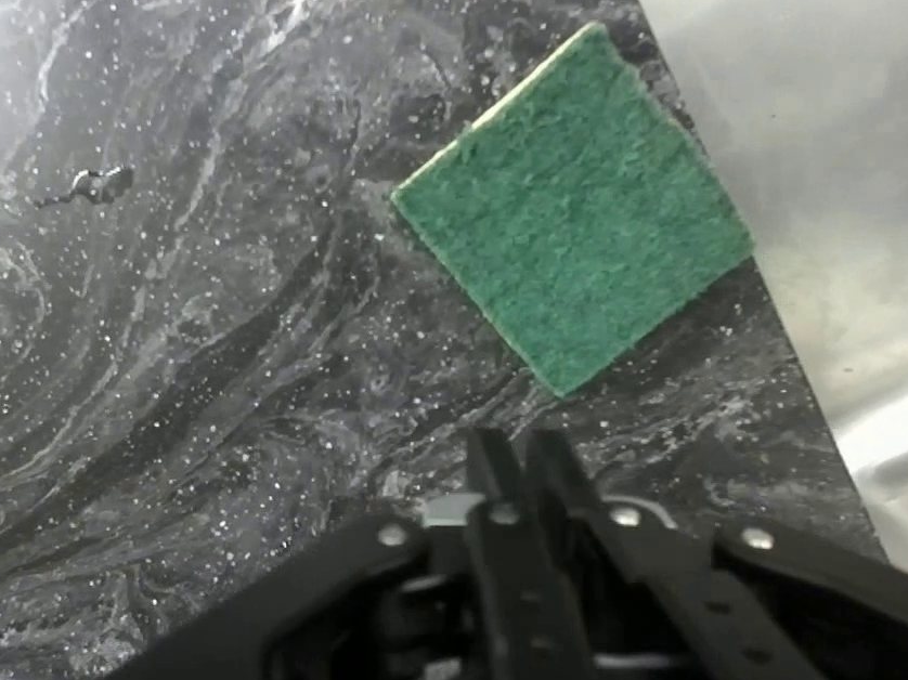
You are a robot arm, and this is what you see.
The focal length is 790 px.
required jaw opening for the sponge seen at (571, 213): 7cm
